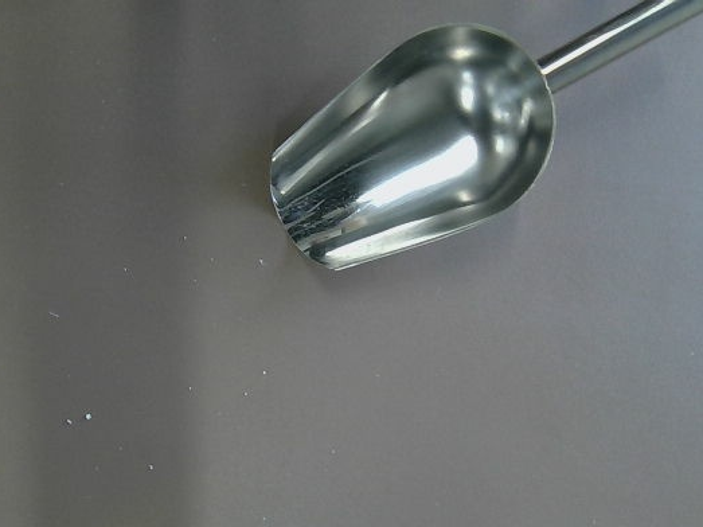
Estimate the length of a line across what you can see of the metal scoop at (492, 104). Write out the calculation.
Physical size ≈ 8.8 cm
Edge pixels: (435, 28), (542, 170)
Apparent size = √((542 − 435)² + (170 − 28)²) = 178 px
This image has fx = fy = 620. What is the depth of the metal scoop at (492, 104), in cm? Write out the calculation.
Distance from the camera = focal length × physical size ÷ apparent size = 620 × 8.8 ÷ 178 = 30.7 cm
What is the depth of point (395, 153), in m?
0.324
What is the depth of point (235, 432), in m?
0.360
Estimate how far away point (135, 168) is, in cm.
34.0
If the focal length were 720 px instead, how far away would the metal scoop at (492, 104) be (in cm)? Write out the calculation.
Distance from the camera = focal length × physical size ÷ apparent size = 720 × 8.8 ÷ 178 = 35.6 cm
